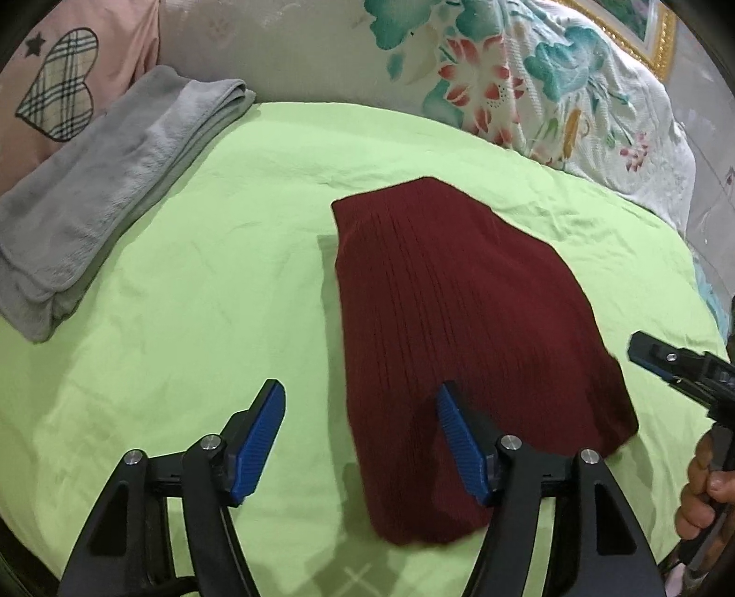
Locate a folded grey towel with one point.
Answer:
[100, 197]

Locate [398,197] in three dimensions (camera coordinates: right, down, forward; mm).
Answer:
(25, -82, 223)

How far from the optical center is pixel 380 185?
1.105 ft

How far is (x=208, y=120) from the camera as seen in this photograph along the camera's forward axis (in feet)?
1.055

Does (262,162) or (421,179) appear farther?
(262,162)

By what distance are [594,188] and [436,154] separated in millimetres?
409

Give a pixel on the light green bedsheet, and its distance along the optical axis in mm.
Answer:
(203, 300), 215 mm

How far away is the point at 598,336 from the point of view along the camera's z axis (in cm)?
19.3

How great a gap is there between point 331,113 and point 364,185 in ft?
0.640

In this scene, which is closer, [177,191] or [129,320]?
[129,320]

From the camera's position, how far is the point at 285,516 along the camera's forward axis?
132 mm

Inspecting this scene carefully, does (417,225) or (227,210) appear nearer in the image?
(417,225)

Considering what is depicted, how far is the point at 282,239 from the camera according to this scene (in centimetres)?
26.5

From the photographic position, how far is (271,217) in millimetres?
281

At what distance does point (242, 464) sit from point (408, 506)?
0.291ft

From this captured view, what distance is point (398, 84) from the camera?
0.404 meters

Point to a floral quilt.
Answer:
(507,80)

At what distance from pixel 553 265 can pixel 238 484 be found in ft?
0.949

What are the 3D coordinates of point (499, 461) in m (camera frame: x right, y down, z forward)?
(0.038, 0.046, 0.067)

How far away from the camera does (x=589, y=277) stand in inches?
12.80
